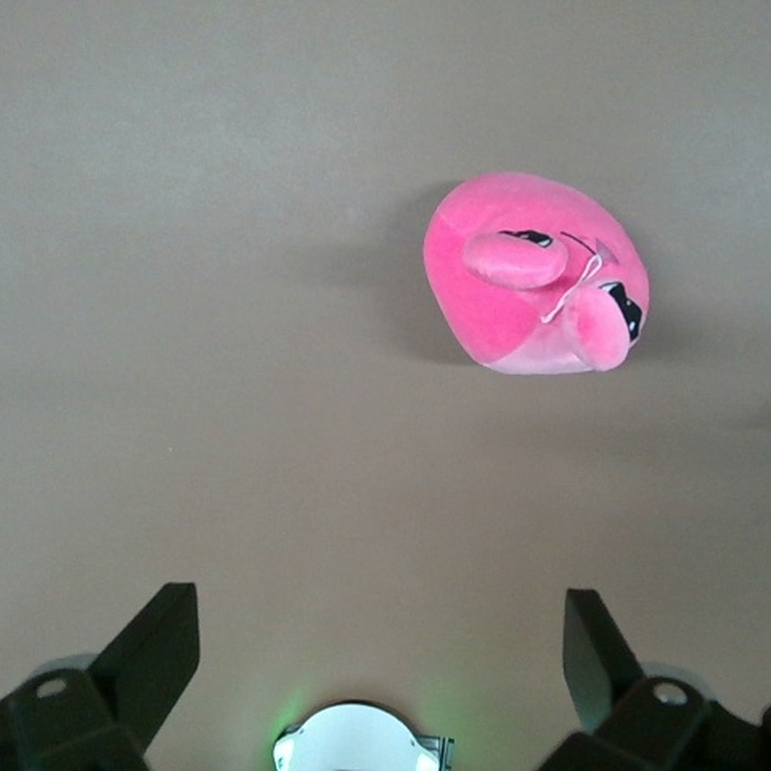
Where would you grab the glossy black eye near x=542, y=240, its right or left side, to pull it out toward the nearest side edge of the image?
right

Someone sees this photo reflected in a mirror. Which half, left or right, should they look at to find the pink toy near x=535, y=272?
left

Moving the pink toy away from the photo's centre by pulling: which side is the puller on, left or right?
right

